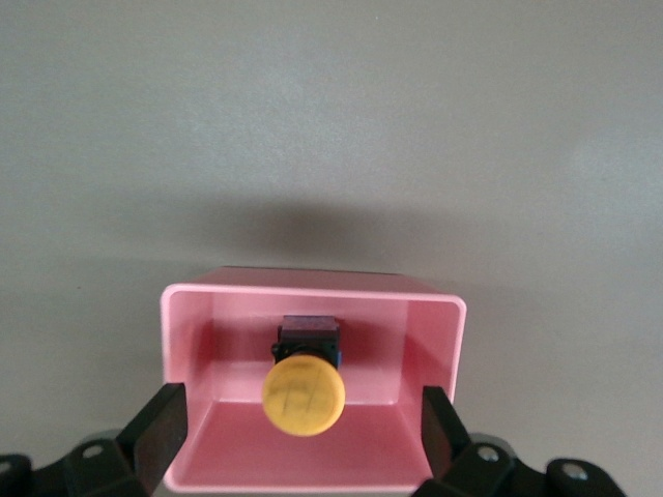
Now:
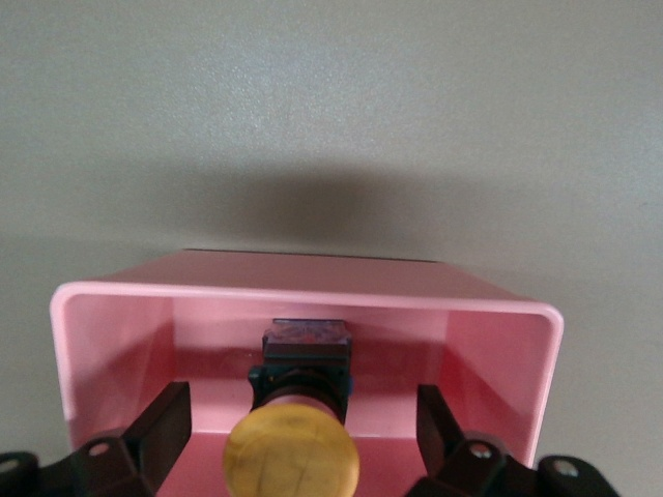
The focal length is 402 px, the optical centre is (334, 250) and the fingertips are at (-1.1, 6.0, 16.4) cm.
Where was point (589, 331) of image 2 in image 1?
[508, 324]
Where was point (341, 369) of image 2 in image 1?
[332, 344]
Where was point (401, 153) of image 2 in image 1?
[372, 192]
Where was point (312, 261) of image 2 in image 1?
[312, 273]
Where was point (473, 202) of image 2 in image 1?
[423, 230]
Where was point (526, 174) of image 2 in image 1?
[458, 209]
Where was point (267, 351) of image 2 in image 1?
[282, 334]
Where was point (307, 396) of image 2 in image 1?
[312, 355]
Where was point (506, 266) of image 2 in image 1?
[446, 276]
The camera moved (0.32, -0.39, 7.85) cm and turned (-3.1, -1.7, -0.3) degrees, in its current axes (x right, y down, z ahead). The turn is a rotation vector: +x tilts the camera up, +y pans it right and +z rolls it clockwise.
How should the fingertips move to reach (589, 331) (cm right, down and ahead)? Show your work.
Same point in image 1: (508, 324)
Lens distortion: small
Without the rotation = (508, 324) rotated by (3.1, 1.7, 0.3) degrees = (520, 303)
Parallax in x = 520 - 589 = -69 px
Pixels from centre = 520 - 334 = 186 px
Depth = (focal length * move right - pixels from centre * move ahead) / parallax = (402 * 0.32 - 186 * 7.85) / (-69) = (128.64 - 1460.1) / (-69) = -1331.46 / (-69) = 19.3 cm
Right of the camera ≈ 12.4 cm
Down from the camera ≈ 4.0 cm
From the fingertips = (right, down, depth) - fingertips = (12.4, 4.0, 19.3) - (-1.1, 6.0, 16.4) = (13.5, -2.0, 2.9) cm
Would closing now pinch that exact spot? no
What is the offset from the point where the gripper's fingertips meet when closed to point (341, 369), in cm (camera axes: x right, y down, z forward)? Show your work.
Same point in image 1: (332, 344)
Lens distortion: small
Without the rotation = (332, 344) rotated by (3.1, 1.7, 0.3) degrees = (343, 321)
Parallax in y = 321 - 369 = -48 px
Pixels from centre = 321 - 250 = 71 px
Depth = (focal length * move down - pixels from centre * move ahead) / parallax = (402 * (-0.39) - 71 * 7.85) / (-48) = (-156.78 - 557.35) / (-48) = -714.13 / (-48) = 14.9 cm
Right of the camera = (x - centre x) * depth / focal length = (341 - 334) * 14.9 / 402 = 0.3 cm
Down from the camera = (y - centre y) * depth / focal length = (369 - 250) * 14.9 / 402 = 4.4 cm
From the fingertips = (right, down, depth) - fingertips = (0.3, 4.4, 14.9) - (-1.1, 6.0, 16.4) = (1.4, -1.6, -1.5) cm
Would closing now pinch that exact spot? maybe
